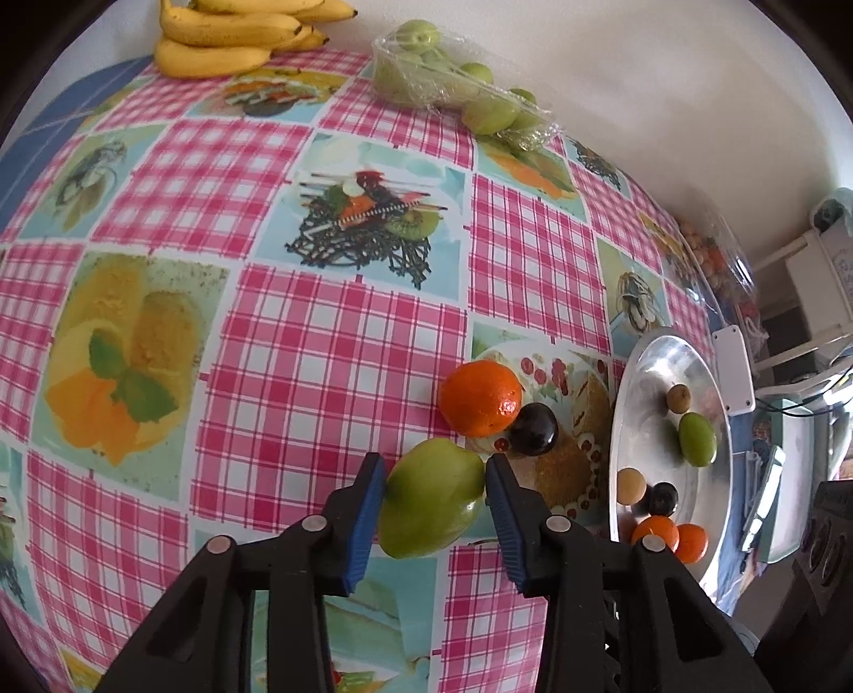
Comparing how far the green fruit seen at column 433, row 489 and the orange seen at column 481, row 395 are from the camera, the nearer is the green fruit.
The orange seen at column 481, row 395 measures 0.036m across.
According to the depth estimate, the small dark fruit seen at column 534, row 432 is 0.156m from the camera.
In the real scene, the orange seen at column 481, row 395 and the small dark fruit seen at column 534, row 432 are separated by 0.042m, point to point.
